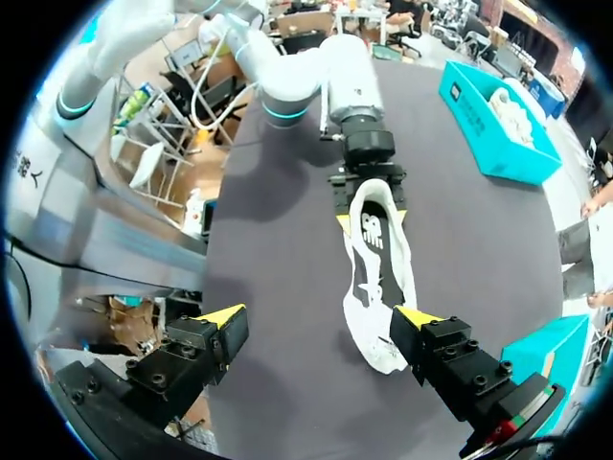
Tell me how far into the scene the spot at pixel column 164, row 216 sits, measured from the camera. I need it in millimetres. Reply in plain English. Approximately 602 mm.
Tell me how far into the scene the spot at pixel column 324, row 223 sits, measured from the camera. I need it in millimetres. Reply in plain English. Approximately 376 mm.
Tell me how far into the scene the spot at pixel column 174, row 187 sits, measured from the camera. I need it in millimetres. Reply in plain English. Approximately 1466 mm.
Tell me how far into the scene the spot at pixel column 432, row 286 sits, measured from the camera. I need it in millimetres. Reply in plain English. Approximately 317 mm.
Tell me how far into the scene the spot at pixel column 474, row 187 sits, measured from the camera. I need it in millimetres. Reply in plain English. Approximately 360 mm.
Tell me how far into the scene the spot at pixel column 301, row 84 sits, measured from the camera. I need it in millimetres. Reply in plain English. Approximately 261 mm.
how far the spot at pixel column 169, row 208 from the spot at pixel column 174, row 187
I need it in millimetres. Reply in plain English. It's about 214 mm.
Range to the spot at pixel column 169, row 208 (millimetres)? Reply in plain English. Maybe 1402 mm.
